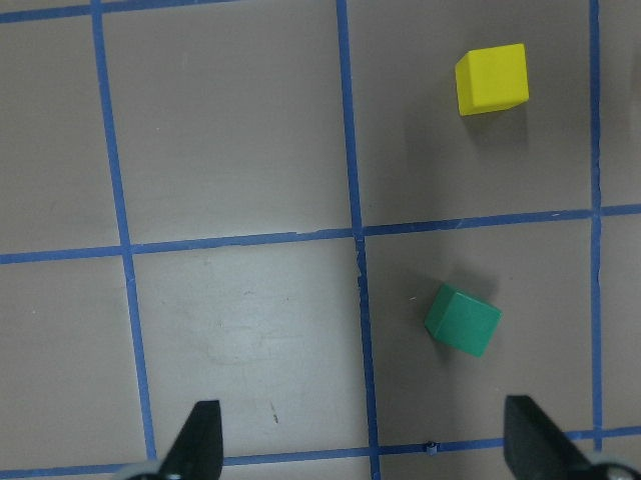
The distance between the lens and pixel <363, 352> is 49.2 centimeters.
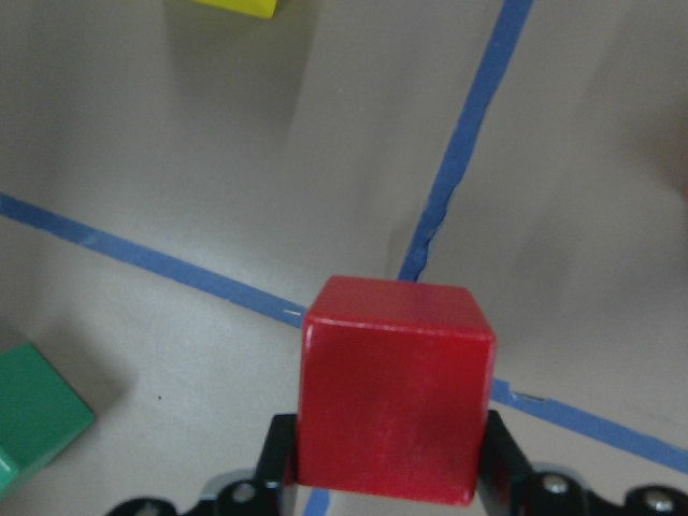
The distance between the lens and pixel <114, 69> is 20.8 centimeters.
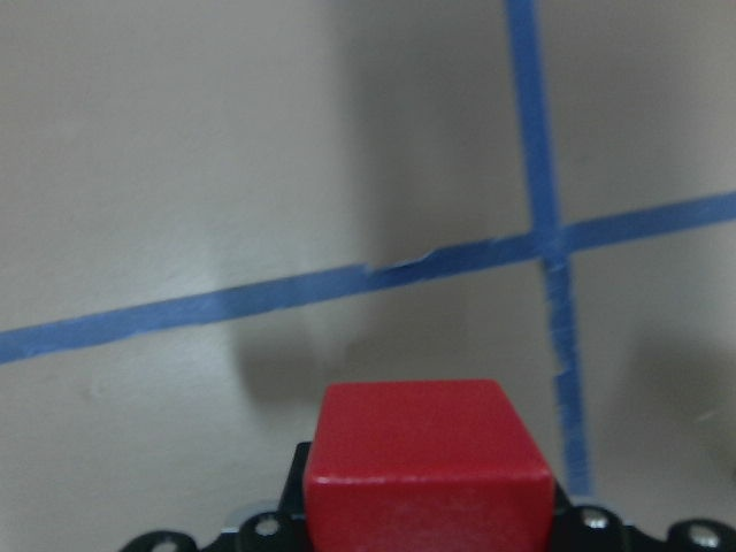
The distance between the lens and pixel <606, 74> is 18.6 centimeters.
